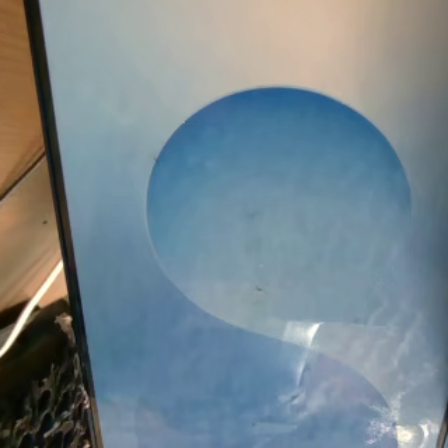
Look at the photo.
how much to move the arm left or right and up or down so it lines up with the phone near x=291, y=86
0.1 in to the right, 2.3 in up

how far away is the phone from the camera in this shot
2.6 in

